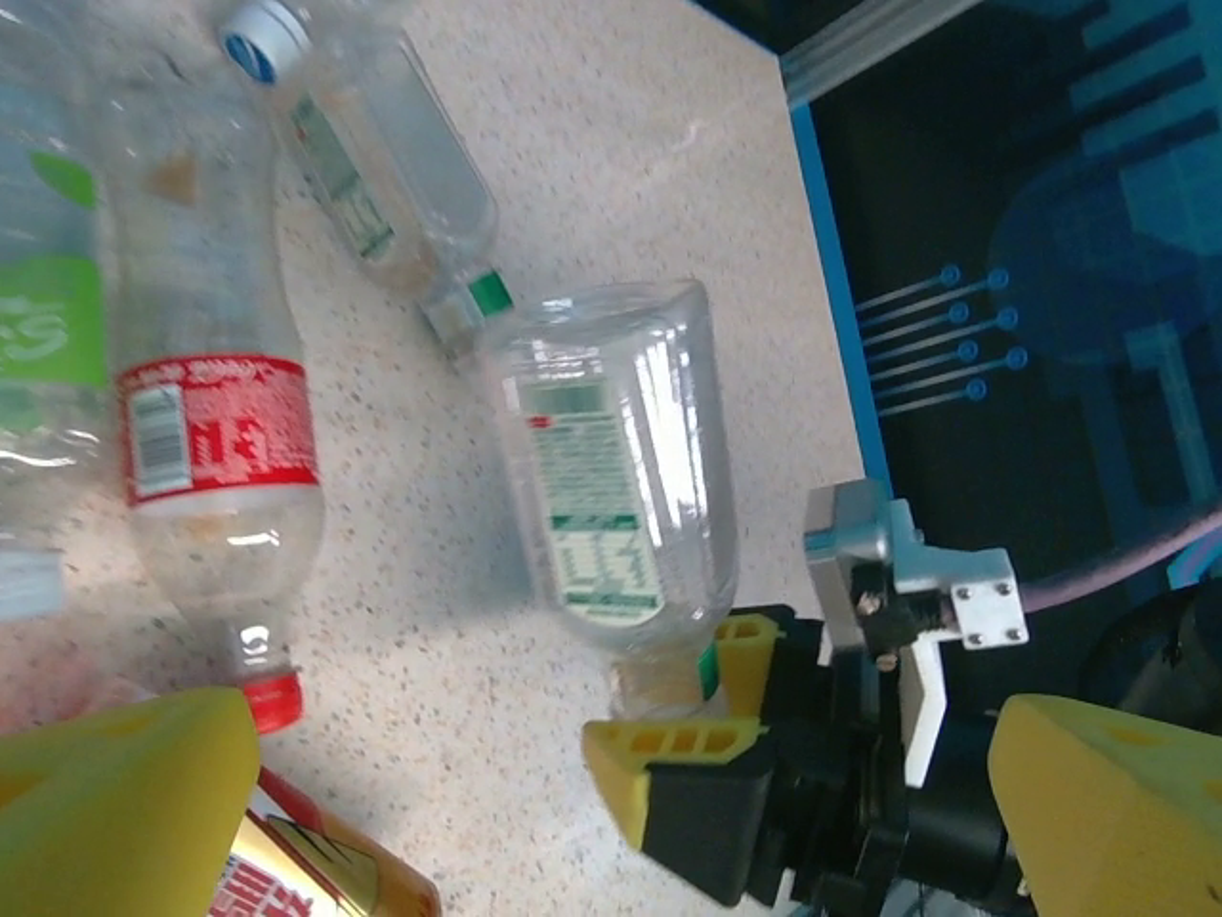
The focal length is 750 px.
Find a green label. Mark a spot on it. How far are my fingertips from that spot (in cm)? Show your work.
Where the fingertips would meet: at (620, 730), depth: about 9.3 cm
Green label: at (611, 478), depth: about 20.0 cm
Forward = object depth - fingertip depth = 20.0 - 9.3 = 10.7 cm
Right of the fingertips: about -0.1 cm
Down from the fingertips: about -2.9 cm
Distance = sqrt(forward^2 + right^2 + down^2) = sqrt(10.7^2 + (-0.1)^2 + (-2.9)^2) = 11.1 cm
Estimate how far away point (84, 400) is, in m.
0.221
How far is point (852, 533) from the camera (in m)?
0.207
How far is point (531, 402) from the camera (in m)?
0.203
